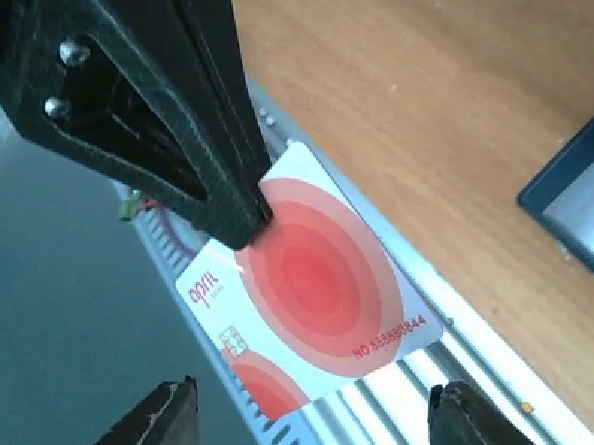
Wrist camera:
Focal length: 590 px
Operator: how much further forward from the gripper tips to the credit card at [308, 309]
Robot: 5.1 cm
